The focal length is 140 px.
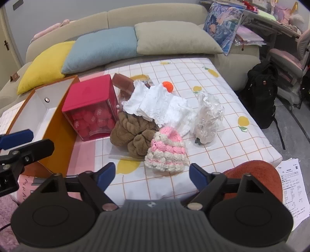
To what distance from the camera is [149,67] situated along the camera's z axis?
587mm

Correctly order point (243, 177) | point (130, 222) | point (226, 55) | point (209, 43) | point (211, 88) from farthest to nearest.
point (226, 55) → point (209, 43) → point (211, 88) → point (243, 177) → point (130, 222)

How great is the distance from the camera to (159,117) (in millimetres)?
332

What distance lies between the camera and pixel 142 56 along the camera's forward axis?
2.215 ft

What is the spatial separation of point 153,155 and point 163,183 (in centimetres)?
6.7

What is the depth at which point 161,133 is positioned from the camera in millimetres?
275

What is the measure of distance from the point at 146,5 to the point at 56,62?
3.204 ft

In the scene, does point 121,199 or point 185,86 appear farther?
point 185,86

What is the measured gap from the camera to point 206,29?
2.515ft

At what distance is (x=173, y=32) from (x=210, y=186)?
788 mm

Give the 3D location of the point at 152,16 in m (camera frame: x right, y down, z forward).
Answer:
(0.002, -1.028, 1.017)

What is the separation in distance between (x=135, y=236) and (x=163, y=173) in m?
0.26

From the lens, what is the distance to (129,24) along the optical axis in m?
1.03

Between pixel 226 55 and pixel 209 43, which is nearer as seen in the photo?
pixel 209 43

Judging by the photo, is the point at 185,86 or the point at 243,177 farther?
the point at 185,86

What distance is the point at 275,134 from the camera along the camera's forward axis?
0.78 m

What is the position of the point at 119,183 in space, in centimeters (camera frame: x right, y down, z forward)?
(-7.1, 11.3, 29.2)

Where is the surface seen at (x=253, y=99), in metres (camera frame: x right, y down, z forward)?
(0.604, -0.187, 0.708)

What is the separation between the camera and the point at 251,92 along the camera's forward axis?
2.305 feet

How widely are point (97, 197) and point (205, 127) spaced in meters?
0.28

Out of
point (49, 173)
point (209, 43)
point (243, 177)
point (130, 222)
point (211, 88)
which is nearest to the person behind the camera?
point (130, 222)

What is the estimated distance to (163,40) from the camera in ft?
1.98

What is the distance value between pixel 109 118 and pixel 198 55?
60.8cm
